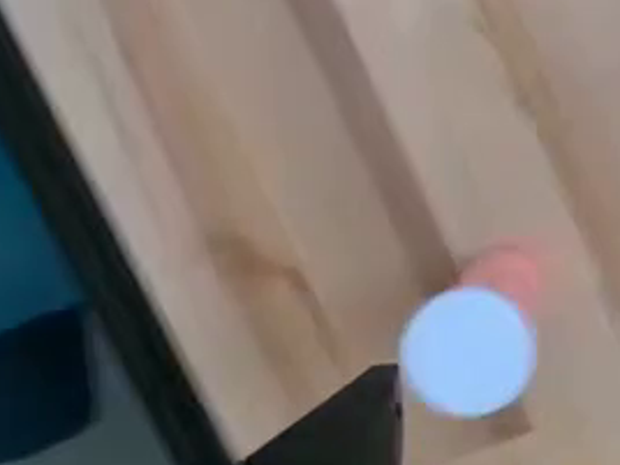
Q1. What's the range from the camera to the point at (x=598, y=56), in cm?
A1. 18.2 cm

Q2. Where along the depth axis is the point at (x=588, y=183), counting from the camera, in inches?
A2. 7.4 in

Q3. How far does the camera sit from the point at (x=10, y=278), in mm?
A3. 558 mm

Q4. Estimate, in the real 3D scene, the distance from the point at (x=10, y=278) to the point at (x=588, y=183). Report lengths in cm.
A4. 45.9 cm

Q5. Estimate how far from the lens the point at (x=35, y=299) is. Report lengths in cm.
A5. 56.4 cm

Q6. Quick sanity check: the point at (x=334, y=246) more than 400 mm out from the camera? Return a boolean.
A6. False

